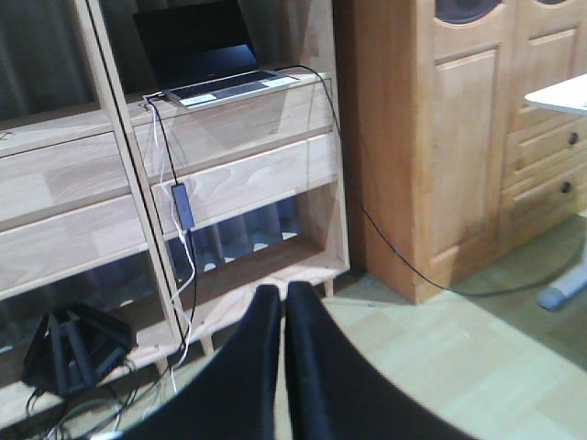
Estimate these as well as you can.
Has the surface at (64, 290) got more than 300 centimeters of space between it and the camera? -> no
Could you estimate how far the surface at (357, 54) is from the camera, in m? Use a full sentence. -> The surface at (357, 54) sits 1.32 meters from the camera.
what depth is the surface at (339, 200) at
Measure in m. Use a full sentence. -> The distance from the camera to the surface at (339, 200) is 1.46 meters.
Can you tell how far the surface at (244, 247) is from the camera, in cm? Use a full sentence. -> Measured from the camera, the surface at (244, 247) is 180 centimeters away.
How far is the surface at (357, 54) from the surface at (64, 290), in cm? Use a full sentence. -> The actual distance between the surface at (357, 54) and the surface at (64, 290) is close to 113 centimeters.
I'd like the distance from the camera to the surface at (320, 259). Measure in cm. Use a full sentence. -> The distance between the lens and the surface at (320, 259) is 160 centimeters.
